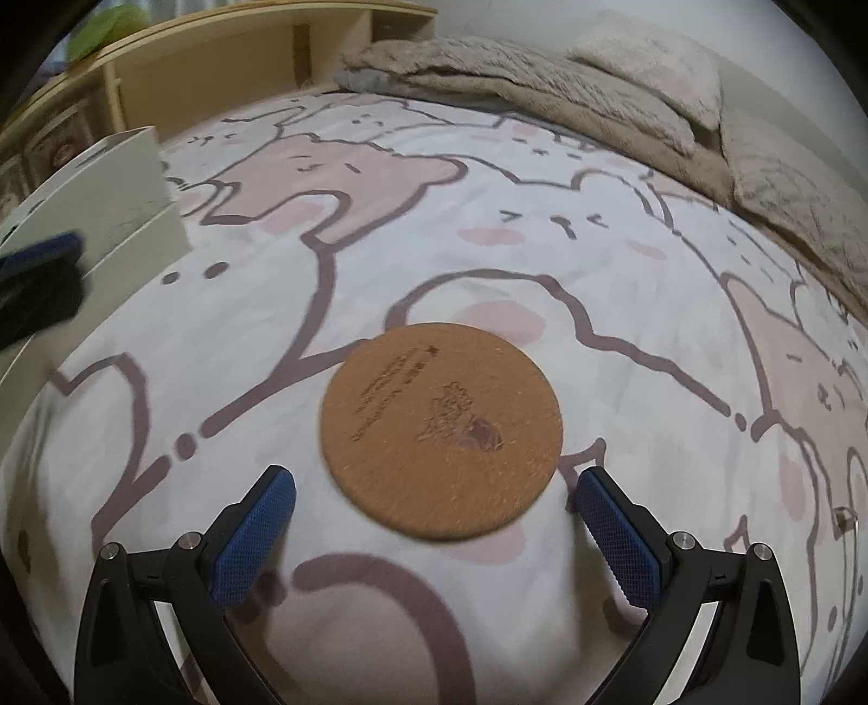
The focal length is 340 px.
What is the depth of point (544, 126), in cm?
48.1
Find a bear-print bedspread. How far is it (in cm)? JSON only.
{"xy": [703, 370], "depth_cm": 15.8}
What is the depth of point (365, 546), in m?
0.102
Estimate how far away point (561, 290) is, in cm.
18.8
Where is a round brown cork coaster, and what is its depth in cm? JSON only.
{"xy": [441, 431], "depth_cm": 12.2}
